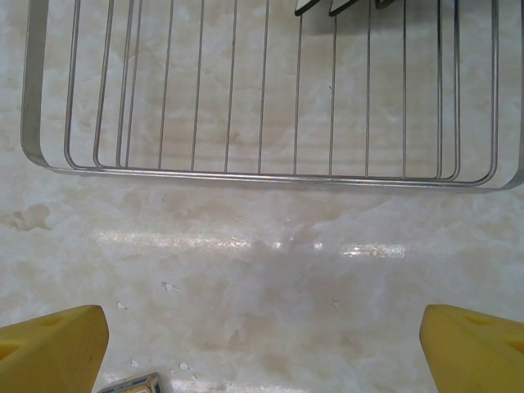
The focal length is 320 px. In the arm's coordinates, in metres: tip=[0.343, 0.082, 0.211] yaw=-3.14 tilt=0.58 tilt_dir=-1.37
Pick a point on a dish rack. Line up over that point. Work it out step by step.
Dish rack: at (397, 96)
Going straight down, the gripper lands at: (291, 264)
Offset right in the picture ≈ 0.099 m
Offset up in the picture ≈ 0.154 m
Picture right, in the arm's axes = (cos(yaw), sin(yaw)) = (cos(-3.14), sin(-3.14)) = (-1.000, -0.002)
Picture up, in the arm's axes = (-sin(yaw), cos(yaw)) = (0.002, -1.000)
Move = offset right × picture right + offset up × picture up = 0.099 × (-1.000, -0.002) + 0.154 × (0.002, -1.000) = (-0.099, -0.154) m
New position = tip + move = (0.343, 0.082) + (-0.099, -0.154) = (0.244, -0.072) m
Distance to move = √((-0.099)² + (-0.154)²) = 0.183 m
Lined up before moving (within 0.02 m)? 0.183 ≥ 0.02, so no
